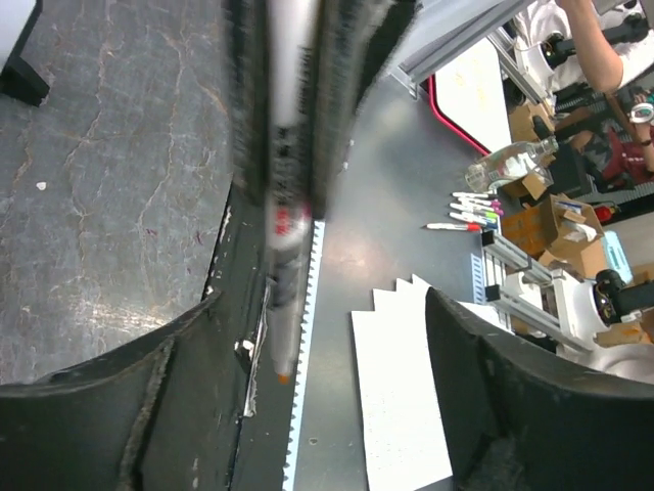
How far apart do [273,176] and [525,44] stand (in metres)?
1.462

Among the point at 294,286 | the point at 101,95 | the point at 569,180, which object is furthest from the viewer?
the point at 569,180

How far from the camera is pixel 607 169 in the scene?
10.793ft

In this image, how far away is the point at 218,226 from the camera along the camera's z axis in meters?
0.411

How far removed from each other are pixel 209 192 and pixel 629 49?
1.276 metres

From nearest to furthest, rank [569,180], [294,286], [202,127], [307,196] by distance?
[307,196] → [294,286] → [202,127] → [569,180]

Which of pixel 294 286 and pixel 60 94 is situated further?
pixel 60 94

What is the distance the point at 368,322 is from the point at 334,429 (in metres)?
0.132

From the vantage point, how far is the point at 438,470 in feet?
1.660

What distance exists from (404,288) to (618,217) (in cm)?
377.2

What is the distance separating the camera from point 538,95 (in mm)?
1288

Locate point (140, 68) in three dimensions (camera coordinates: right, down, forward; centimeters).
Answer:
(-19.6, -18.1, 40.4)

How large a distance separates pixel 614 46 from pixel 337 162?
4.625 ft

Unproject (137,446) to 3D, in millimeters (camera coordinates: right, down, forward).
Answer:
(-39, 40, 79)

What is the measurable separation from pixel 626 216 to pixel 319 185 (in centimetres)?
420.9

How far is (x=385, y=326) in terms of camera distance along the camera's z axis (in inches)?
20.52

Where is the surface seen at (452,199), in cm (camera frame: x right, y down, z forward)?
(22.1, -8.6, 74.4)

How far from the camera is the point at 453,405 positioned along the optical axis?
10.9 cm

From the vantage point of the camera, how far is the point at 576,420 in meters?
0.060

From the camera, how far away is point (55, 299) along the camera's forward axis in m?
0.300

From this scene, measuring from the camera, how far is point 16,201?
30.2 cm

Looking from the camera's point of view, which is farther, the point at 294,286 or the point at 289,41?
the point at 294,286

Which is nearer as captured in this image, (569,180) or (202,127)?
(202,127)
